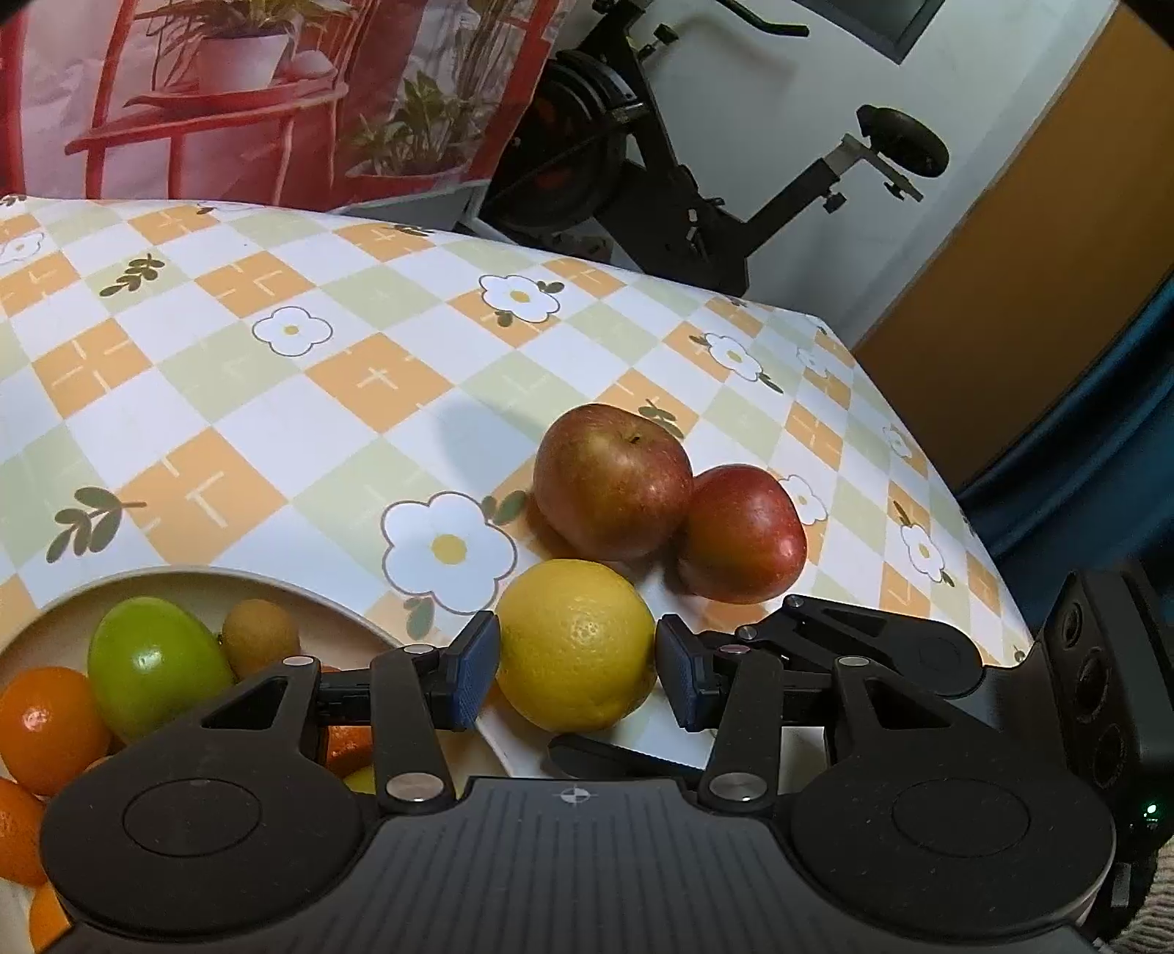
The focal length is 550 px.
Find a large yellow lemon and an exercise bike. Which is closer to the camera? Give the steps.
Large yellow lemon: at (577, 627), depth ≈ 14.7 cm
Exercise bike: at (564, 170), depth ≈ 114.5 cm
Depths: 14.7 < 114.5
Closer to the camera: large yellow lemon
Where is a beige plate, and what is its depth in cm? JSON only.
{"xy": [340, 637], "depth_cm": 15.4}
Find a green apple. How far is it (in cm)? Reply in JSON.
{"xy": [156, 660], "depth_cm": 10.5}
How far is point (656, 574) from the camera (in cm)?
25.4
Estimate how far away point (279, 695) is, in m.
0.083
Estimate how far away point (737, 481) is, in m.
0.233
